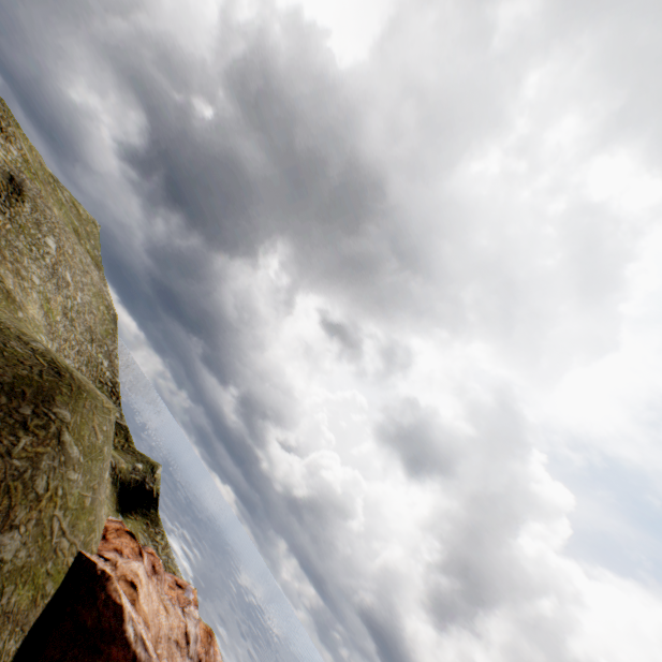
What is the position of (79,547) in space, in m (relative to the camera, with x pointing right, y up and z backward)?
(-15.54, -13.35, -21.09)

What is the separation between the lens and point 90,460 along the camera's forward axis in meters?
22.7

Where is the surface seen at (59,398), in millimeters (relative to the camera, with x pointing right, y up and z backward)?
(-17024, -4217, -21319)

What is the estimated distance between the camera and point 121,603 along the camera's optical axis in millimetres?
20368

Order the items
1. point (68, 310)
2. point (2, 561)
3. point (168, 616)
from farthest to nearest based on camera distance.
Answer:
point (68, 310)
point (168, 616)
point (2, 561)

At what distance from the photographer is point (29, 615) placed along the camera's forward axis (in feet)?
56.5

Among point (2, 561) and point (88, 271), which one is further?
point (88, 271)

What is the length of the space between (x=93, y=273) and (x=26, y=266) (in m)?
25.2

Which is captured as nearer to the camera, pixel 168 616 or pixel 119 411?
pixel 168 616

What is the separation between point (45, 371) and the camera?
21.8m

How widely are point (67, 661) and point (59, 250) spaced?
42694mm

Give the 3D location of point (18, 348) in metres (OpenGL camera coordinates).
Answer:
(-20.27, -1.11, -22.04)

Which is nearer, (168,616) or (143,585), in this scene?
(143,585)

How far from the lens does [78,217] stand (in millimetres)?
67482

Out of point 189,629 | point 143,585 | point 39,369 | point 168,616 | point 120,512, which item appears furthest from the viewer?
point 120,512

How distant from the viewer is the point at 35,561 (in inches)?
697

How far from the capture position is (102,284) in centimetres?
6116

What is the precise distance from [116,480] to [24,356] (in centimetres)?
2072

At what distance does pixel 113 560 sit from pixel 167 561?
16.4 metres

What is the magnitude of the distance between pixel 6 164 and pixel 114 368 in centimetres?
2849

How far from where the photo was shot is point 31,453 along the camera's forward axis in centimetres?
1835

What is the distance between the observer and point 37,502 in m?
18.0

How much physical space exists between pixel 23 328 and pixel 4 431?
10544 mm
